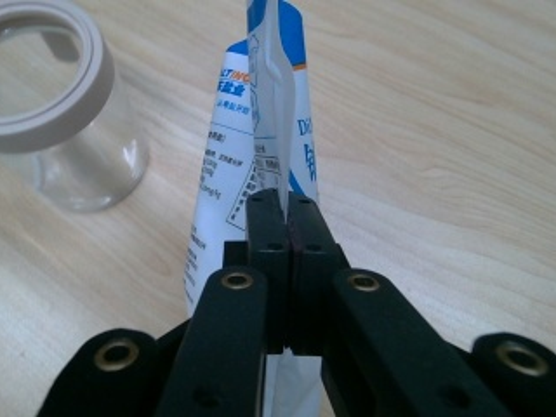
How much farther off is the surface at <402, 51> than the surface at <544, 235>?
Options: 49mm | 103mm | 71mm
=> 49mm
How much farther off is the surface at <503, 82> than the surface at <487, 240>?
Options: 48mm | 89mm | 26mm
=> 48mm
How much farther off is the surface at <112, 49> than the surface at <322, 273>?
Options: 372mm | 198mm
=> 198mm
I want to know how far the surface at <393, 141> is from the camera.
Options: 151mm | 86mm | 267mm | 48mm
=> 267mm
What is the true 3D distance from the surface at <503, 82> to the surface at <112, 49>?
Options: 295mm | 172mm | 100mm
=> 295mm
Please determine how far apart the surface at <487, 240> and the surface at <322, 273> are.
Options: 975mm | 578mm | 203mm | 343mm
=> 203mm
